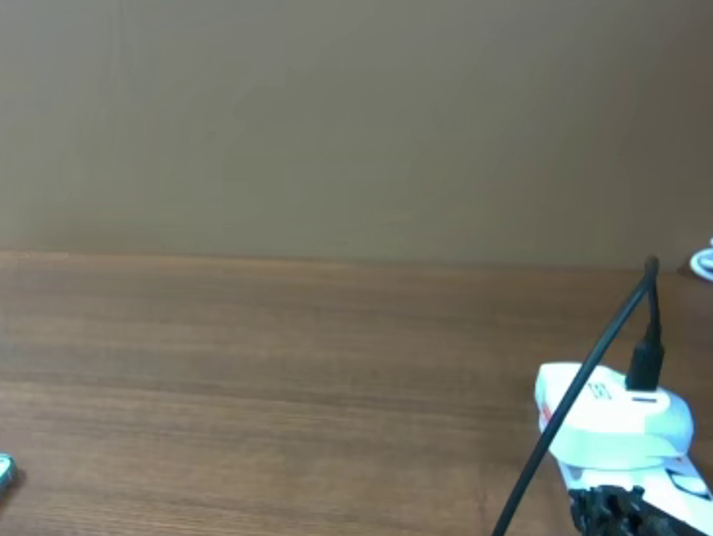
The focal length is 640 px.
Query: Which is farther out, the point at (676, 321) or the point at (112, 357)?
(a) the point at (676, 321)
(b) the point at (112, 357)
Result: (a) the point at (676, 321)
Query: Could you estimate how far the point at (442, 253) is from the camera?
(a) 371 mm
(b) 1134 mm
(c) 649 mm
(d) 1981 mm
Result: (c) 649 mm
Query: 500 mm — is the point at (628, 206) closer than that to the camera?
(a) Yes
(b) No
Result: (b) No
